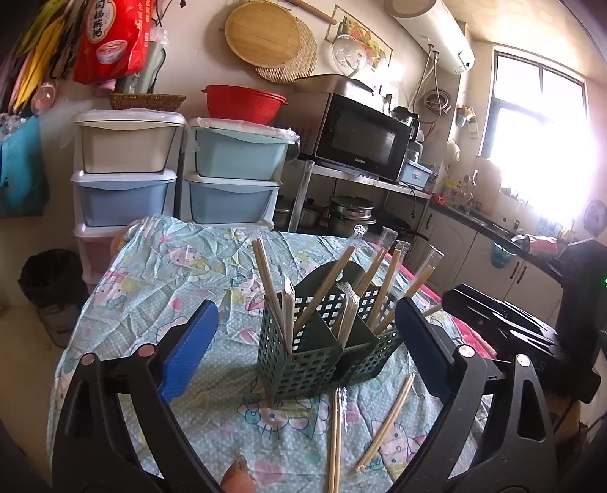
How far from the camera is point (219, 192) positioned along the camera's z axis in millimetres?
676

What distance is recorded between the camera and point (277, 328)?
0.206 meters

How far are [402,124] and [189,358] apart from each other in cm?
102.6

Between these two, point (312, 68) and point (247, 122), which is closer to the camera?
point (247, 122)

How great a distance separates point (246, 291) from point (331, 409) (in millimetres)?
257

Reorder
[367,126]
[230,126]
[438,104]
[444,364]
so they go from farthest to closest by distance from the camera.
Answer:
[438,104]
[367,126]
[230,126]
[444,364]

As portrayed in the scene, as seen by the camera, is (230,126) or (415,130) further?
(415,130)

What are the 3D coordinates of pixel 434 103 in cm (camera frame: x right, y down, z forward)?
(108.8, -113.8, 145.4)

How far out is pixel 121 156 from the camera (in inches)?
18.25

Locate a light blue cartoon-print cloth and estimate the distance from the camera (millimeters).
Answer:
[151, 288], 341 millimeters

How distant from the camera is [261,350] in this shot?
0.832 ft

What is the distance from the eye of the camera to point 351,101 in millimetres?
741

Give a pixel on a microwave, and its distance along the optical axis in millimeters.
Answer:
[360, 140], 821 millimeters

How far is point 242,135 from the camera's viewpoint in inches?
23.63

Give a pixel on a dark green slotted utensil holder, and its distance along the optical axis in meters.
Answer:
(322, 353), 0.211 meters

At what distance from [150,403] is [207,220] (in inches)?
28.93

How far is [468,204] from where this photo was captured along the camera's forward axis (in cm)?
158.7

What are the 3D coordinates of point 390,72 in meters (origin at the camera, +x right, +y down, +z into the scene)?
(0.620, -1.200, 1.249)

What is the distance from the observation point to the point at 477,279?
1.264 meters

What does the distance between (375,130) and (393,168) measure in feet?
0.604
